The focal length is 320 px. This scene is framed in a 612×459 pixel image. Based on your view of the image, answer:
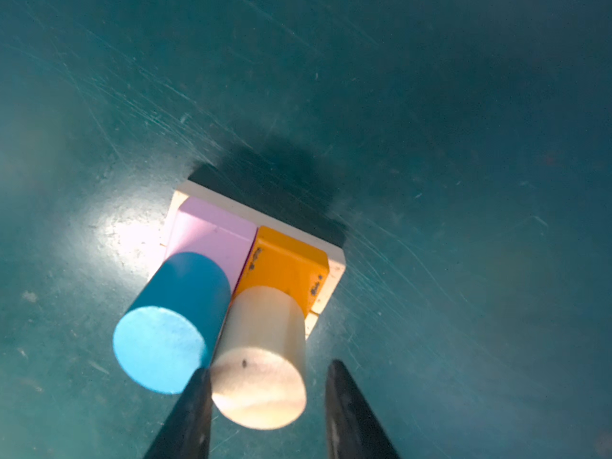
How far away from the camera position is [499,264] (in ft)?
0.488

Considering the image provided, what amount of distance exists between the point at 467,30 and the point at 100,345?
21.4cm

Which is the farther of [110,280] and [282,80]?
[110,280]

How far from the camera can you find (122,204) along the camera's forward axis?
13.6 cm

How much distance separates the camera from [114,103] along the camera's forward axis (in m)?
0.118

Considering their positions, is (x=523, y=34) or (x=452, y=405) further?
(x=452, y=405)

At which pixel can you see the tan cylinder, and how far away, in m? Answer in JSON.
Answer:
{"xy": [259, 357], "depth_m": 0.094}

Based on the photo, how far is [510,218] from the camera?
0.461 feet

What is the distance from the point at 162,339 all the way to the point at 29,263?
11.5 centimetres

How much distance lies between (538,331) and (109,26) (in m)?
0.215

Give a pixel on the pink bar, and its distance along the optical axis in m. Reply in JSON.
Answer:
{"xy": [215, 229], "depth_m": 0.110}

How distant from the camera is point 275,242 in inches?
4.63

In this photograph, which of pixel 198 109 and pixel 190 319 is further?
pixel 198 109

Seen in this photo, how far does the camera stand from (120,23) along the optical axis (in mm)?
107

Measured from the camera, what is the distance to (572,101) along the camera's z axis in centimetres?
12.3

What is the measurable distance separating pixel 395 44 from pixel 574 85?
0.063 meters

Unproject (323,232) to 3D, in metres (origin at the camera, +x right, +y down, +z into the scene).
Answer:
(0.007, 0.000, 0.142)

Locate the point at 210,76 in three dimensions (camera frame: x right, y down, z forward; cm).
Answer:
(-3.7, -5.5, 11.6)

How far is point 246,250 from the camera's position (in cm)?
11.4
